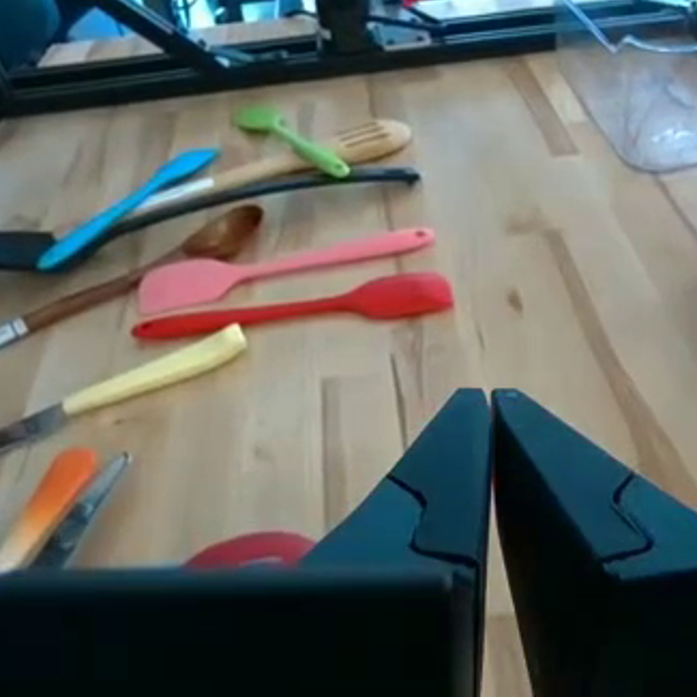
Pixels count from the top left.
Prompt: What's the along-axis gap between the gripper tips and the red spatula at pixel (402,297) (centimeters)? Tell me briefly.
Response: About 33.6cm.

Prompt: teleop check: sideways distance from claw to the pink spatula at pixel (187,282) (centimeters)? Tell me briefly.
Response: Roughly 18.1cm to the left.

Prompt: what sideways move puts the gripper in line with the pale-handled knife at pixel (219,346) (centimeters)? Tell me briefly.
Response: 14.2cm to the left, more or less.

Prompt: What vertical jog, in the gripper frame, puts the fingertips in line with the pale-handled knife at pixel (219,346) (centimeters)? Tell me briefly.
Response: Move 11.6cm down.

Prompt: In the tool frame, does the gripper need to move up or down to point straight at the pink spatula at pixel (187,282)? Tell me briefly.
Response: Move down.

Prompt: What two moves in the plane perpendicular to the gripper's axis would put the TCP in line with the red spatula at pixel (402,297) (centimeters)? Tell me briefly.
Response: Go 3.2cm to the left and 9.9cm down.

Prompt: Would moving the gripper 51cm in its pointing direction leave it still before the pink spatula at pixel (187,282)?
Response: no

